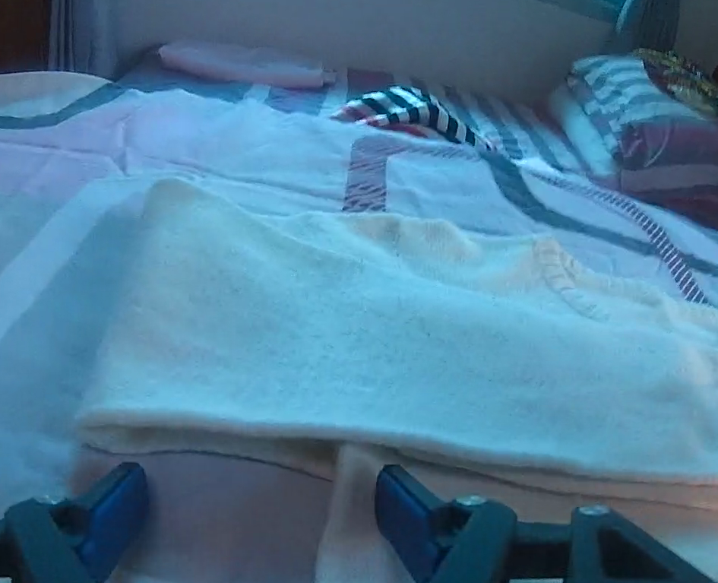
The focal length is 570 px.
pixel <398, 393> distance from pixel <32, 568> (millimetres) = 121
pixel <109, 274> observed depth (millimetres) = 228
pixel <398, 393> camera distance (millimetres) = 170
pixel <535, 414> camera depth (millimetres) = 177
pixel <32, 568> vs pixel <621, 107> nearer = pixel <32, 568>
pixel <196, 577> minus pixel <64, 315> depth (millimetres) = -71
